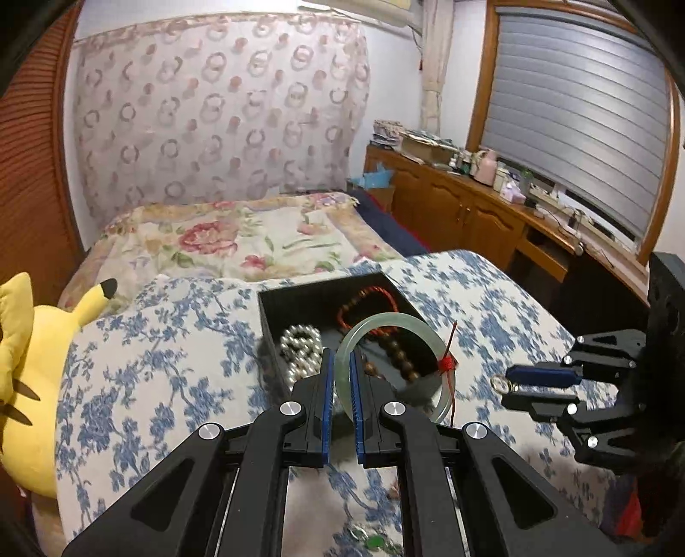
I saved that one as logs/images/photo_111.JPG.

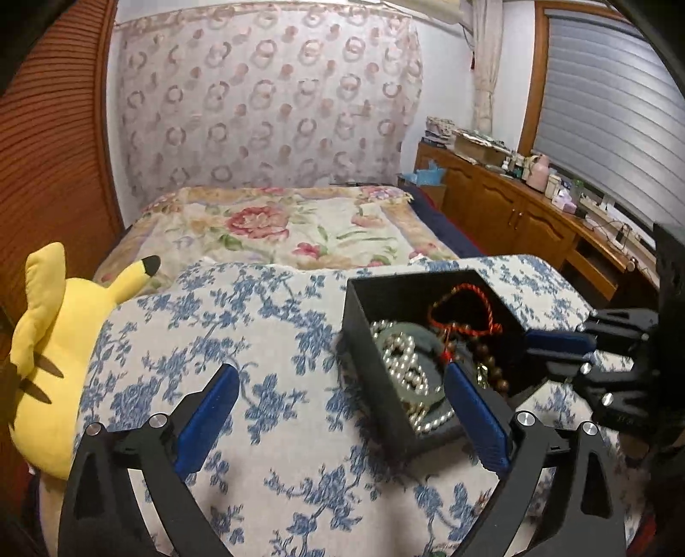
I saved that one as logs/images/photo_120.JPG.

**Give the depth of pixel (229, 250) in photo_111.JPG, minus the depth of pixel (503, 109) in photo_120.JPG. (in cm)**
-50.6 cm

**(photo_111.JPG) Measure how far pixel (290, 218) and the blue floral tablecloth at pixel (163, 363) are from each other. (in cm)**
102.0 cm

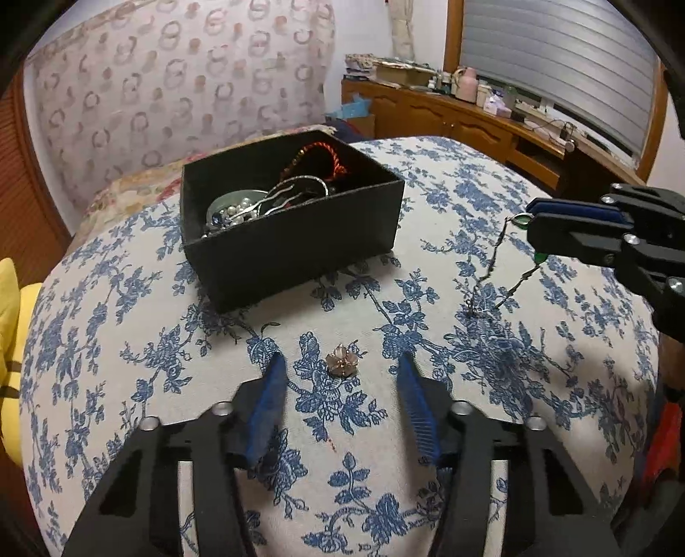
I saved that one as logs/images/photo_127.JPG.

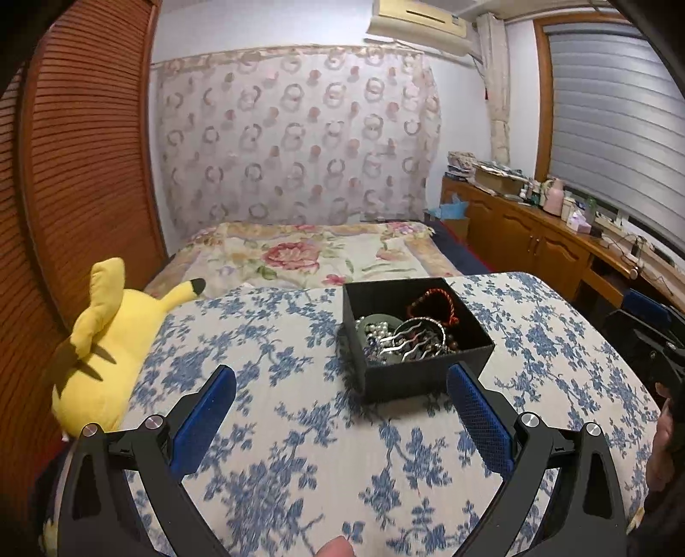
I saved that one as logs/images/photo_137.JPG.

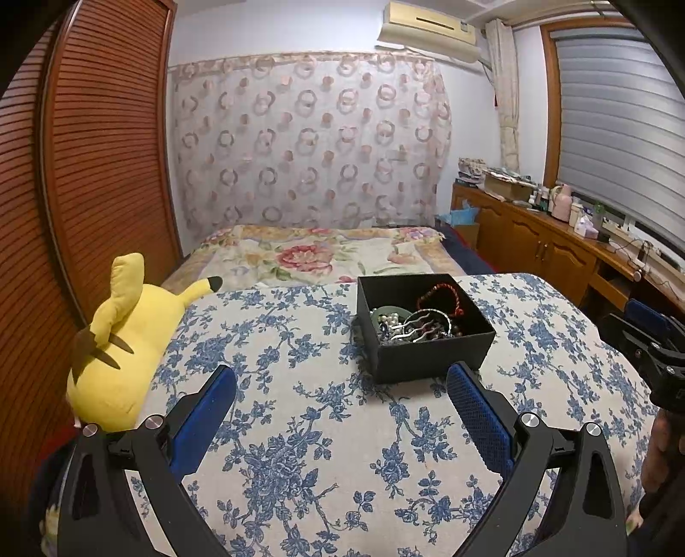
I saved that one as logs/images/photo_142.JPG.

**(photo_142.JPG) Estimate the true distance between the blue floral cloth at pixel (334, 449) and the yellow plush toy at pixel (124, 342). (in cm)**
49.0 cm

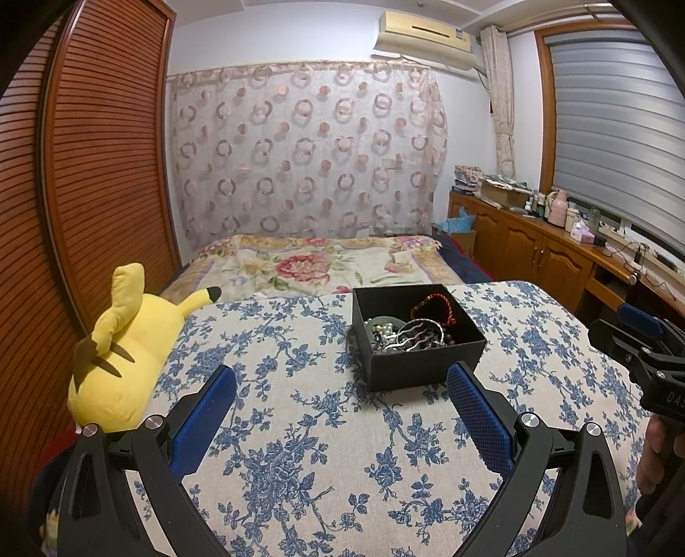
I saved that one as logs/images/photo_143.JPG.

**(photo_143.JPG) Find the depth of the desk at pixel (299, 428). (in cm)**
22.4 cm

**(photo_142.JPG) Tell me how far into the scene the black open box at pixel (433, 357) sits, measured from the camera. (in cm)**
24.0 cm

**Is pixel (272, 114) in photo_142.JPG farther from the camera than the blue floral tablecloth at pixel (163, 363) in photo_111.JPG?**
Yes

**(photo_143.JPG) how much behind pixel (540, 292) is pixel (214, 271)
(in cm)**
62.0 cm

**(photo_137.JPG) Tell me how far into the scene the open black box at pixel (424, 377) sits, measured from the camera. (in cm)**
21.9 cm

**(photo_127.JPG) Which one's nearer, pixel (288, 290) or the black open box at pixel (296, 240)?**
The black open box at pixel (296, 240)

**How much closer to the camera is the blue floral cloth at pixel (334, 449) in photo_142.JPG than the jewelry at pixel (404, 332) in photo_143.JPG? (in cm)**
11.6 cm

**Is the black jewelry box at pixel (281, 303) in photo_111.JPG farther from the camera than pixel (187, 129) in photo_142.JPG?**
No

